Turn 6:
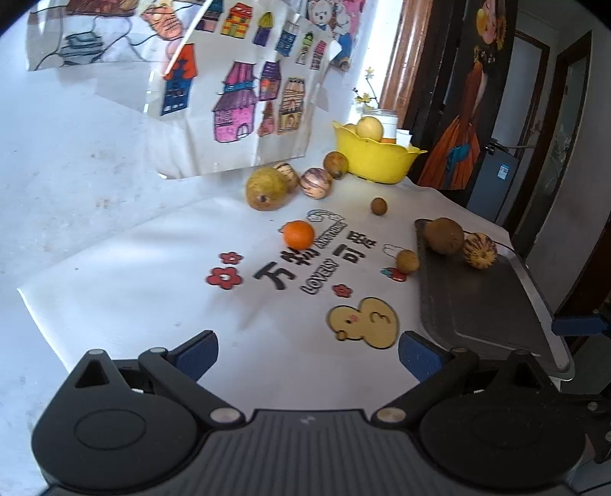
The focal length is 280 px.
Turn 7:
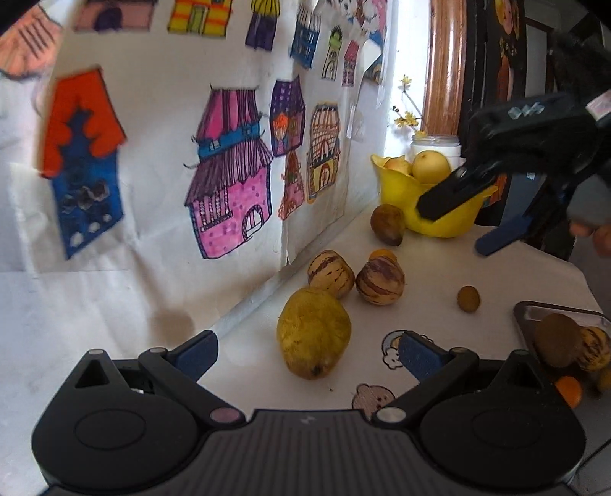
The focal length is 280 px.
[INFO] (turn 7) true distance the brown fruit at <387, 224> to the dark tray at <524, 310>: 8.5 in
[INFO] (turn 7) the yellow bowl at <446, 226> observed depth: 15.4 in
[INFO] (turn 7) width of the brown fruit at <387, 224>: 2.0 in
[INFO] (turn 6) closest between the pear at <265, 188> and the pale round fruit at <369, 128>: the pear
